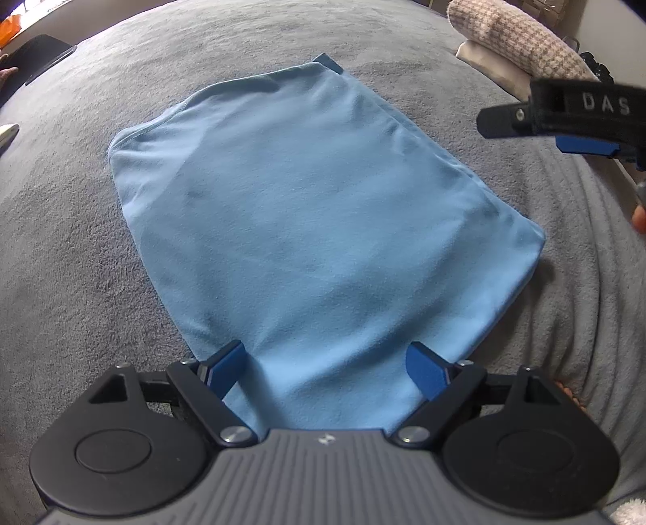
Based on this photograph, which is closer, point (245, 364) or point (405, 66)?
point (245, 364)

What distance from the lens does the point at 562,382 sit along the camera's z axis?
0.176 metres

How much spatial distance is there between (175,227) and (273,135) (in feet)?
0.316

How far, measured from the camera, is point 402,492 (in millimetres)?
43

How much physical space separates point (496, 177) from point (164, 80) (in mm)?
359

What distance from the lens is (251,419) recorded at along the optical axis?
130 mm

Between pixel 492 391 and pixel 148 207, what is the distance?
20.0 centimetres

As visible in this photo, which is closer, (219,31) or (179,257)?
(179,257)

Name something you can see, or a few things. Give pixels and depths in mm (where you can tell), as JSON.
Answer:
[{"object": "folded blue cloth", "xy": [306, 225], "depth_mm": 170}, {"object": "stacked checked knit", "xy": [513, 38]}, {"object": "grey blanket", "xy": [403, 53], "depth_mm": 322}]

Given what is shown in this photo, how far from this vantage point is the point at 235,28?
13.02 inches

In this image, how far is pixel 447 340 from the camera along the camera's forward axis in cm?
15.2

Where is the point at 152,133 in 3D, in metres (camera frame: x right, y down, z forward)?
(-0.135, -0.111, 0.192)

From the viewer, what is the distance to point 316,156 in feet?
0.635

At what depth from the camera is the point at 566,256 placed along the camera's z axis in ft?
0.651

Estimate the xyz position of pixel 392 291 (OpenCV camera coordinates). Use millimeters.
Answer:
(37, 9, 157)

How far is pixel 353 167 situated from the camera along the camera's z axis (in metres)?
0.193

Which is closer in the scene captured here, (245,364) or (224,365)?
(224,365)

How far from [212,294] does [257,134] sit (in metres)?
0.121
